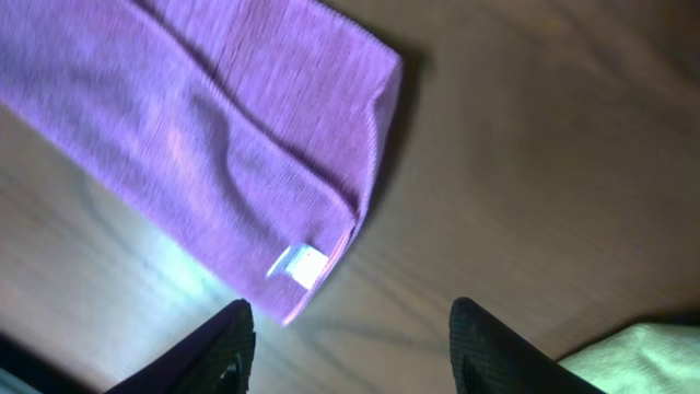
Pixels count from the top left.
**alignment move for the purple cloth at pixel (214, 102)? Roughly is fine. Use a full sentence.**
Centering the claw on the purple cloth at pixel (214, 102) means moving it 8 cm left and 3 cm up.

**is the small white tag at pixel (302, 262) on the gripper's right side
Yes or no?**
no

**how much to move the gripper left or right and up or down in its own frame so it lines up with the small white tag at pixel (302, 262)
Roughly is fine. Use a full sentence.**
The sideways and vertical offset from the gripper's axis to the small white tag at pixel (302, 262) is 3 cm left and 6 cm down.

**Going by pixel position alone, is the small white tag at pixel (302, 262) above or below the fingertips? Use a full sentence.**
The small white tag at pixel (302, 262) appears above the fingertips in the picture.

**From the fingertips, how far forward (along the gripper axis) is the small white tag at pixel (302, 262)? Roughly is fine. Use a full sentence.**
Depth-wise, along the approach, the small white tag at pixel (302, 262) lies in front of the fingers by 11 cm.

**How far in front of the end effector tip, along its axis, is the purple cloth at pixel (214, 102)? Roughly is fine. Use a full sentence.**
The purple cloth at pixel (214, 102) lies ahead of the gripper tips, along the gripper axis, by 14 cm.

